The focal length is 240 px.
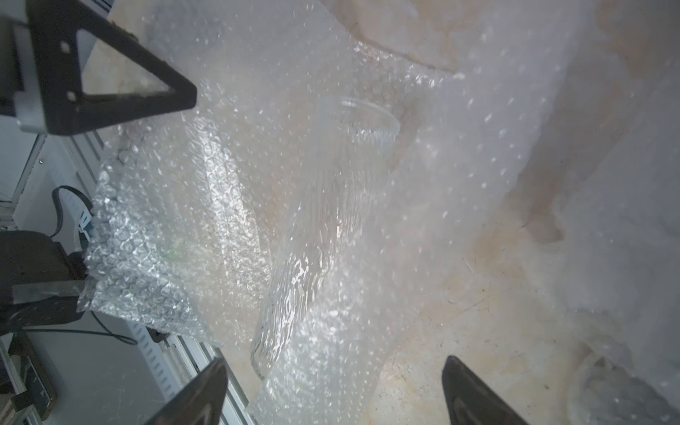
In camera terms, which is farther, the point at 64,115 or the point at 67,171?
the point at 67,171

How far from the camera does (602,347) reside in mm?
170

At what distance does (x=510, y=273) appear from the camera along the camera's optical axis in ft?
0.617

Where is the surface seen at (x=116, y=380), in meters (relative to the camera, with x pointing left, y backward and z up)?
(0.352, -0.379, -0.237)

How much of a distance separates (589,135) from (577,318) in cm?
12.2

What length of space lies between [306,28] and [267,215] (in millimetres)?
178

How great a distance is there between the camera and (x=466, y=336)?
202mm

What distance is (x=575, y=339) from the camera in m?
0.176

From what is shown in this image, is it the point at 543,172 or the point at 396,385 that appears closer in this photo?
the point at 543,172

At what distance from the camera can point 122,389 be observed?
376 mm

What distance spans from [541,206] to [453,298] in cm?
9.3

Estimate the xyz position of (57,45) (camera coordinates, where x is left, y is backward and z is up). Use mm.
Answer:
(129, -110, 76)

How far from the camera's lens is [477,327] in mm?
199

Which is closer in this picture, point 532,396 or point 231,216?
point 532,396

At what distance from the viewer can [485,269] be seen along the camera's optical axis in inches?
7.63

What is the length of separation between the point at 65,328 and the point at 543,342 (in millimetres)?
690

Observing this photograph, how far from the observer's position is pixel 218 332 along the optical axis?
29.5 centimetres

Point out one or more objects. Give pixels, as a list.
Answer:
- clear vase [316, 236]
